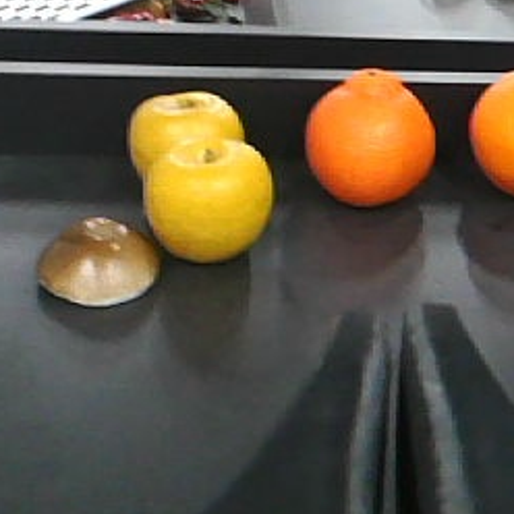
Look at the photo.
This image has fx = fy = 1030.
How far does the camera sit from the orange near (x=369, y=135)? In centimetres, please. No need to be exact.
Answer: Roughly 71 cm from the viewpoint.
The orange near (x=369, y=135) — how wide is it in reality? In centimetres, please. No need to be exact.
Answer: 9 cm
